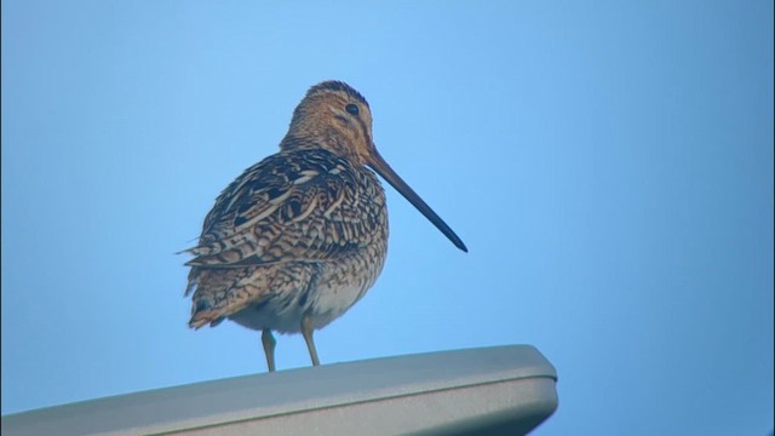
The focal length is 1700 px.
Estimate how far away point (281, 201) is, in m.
0.780
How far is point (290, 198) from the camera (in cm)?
78.6
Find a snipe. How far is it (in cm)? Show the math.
Location: (299, 227)
Endpoints: (239, 321), (369, 110)
Span in pixels = sqrt((369 - 239)**2 + (321 - 110)**2) = 248 px
Real span ~ 11.5 cm
Distance from the camera = focal length * real span / span in pixels = 1700 * 11.5 / 248 = 78.8 cm
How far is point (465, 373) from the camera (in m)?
0.538
